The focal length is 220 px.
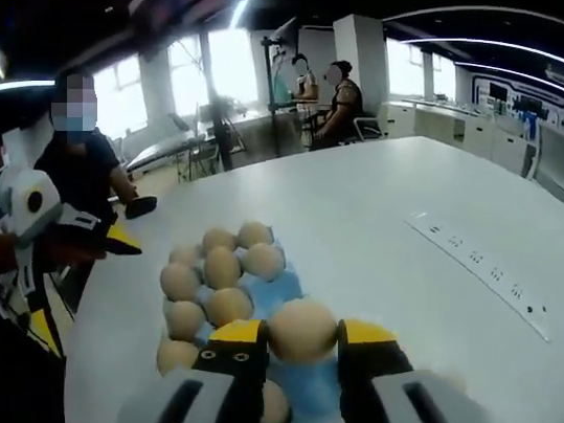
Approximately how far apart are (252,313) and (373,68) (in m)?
4.462

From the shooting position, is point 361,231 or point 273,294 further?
point 361,231

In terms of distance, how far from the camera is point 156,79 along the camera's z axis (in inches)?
124.57

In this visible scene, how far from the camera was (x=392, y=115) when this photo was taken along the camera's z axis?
8.991ft

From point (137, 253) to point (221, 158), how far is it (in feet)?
2.174

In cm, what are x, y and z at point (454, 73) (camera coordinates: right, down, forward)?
(498.8, -423.9, 406.8)

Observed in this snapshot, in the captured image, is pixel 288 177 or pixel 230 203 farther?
pixel 288 177

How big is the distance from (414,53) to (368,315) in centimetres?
624.4

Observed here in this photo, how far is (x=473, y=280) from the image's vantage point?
186 mm

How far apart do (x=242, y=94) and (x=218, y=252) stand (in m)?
4.304

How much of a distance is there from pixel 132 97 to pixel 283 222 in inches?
181.41

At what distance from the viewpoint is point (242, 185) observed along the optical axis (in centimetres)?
52.2

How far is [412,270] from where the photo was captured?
22.8 centimetres

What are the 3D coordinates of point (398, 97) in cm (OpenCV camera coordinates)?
(255.0, -261.2, 400.2)

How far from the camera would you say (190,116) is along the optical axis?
3693mm

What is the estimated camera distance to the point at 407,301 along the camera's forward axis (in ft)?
0.637

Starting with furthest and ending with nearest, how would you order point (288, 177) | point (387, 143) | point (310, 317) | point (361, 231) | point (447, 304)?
point (387, 143), point (288, 177), point (361, 231), point (447, 304), point (310, 317)

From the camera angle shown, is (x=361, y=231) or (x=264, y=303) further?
(x=361, y=231)

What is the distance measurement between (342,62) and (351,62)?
2.003 meters

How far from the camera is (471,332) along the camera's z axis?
0.134 metres

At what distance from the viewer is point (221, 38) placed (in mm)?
3187

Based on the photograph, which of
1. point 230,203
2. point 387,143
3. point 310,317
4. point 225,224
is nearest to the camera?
point 310,317

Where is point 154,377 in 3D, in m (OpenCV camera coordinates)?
(-0.135, 0.164, 0.147)
